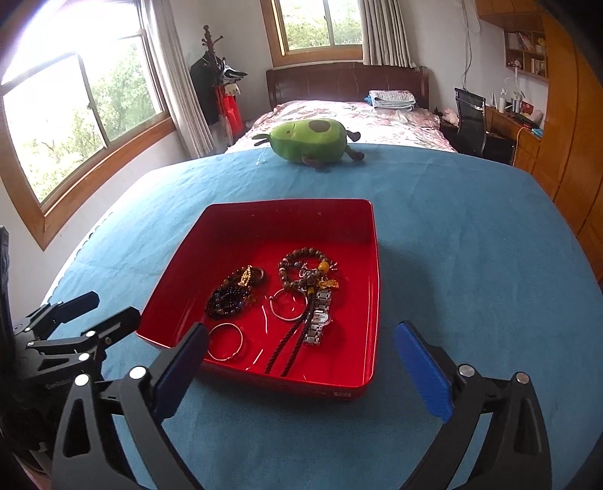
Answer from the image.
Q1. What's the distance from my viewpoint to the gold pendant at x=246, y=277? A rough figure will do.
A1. 299 millimetres.

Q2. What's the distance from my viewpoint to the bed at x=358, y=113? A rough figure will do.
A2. 1793 millimetres.

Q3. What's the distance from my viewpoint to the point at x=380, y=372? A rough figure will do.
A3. 208 millimetres.

